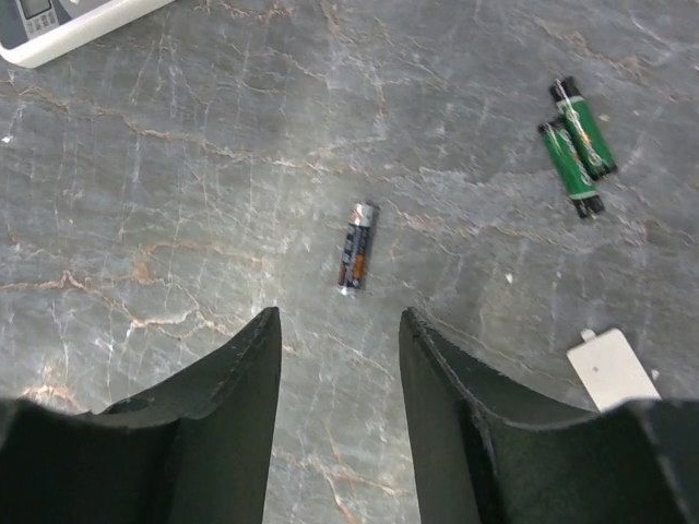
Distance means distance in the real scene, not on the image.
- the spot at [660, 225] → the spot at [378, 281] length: 0.119 m.
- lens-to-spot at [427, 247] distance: 0.212 m.
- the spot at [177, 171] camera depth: 0.233 m.
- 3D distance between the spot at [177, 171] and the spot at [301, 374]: 0.118 m.
